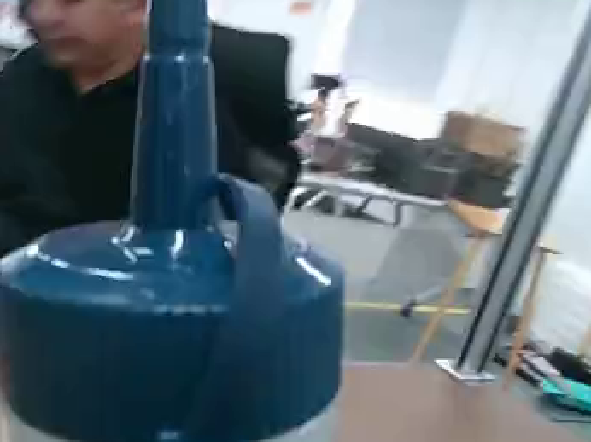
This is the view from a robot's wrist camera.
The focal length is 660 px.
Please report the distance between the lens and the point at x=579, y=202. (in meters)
3.80 m
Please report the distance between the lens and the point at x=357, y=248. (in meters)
2.91 m
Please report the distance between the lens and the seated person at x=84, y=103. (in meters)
0.93 m
